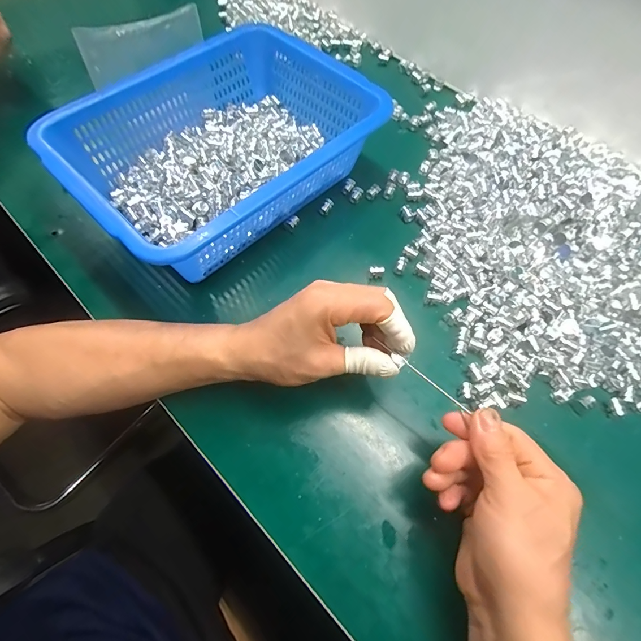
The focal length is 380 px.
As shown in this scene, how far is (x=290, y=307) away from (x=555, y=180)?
0.327 meters

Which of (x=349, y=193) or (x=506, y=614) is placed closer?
(x=506, y=614)

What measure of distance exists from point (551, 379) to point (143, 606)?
0.492 meters

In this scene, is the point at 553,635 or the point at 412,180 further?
the point at 412,180

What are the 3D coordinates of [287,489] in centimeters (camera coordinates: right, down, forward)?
(-2.7, 13.6, 30.7)

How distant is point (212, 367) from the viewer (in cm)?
29.2

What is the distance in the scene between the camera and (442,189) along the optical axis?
0.454 m

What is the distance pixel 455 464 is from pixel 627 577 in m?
0.174

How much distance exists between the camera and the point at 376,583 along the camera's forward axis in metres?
0.280

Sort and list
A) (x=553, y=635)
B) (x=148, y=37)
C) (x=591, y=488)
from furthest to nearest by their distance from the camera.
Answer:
(x=148, y=37) > (x=591, y=488) > (x=553, y=635)

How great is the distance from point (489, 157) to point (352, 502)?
1.345 feet

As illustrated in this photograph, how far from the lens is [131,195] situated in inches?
16.02

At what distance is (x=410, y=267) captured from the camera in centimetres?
40.4

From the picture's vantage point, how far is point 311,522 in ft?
0.971

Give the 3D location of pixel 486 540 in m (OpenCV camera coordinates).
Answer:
(0.098, 0.130, 0.226)

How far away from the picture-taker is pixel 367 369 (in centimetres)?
28.6

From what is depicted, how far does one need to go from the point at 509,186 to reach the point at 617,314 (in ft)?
0.564

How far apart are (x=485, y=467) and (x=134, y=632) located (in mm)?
412

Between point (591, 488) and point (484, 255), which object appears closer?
point (591, 488)

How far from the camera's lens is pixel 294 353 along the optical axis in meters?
0.276

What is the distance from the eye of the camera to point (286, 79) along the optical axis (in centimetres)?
48.8

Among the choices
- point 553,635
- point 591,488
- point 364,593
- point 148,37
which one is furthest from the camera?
point 148,37

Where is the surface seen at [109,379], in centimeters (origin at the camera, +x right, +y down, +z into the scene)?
(-16.0, 4.4, 28.9)
